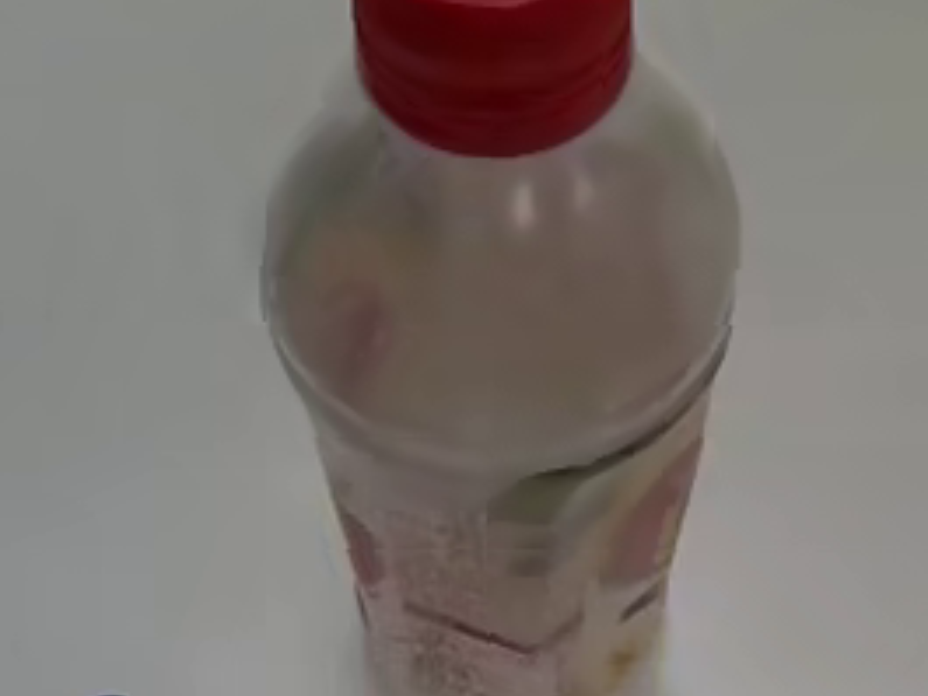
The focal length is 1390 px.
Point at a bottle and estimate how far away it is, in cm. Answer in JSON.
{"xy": [502, 313], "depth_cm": 16.8}
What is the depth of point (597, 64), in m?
0.149
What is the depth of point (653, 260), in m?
0.173
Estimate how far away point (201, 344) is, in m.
0.336
